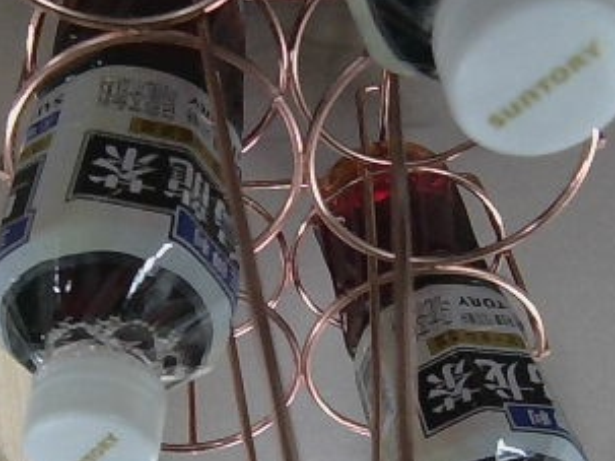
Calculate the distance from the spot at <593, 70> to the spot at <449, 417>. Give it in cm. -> Roughly 13.6 centimeters in a straight line.
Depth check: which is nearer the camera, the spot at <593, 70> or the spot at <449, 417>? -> Going with the spot at <593, 70>.
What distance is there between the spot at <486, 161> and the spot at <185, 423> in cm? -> Around 25.6 centimeters, point to point.
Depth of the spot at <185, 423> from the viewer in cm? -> It's roughly 57.9 centimeters from the lens.
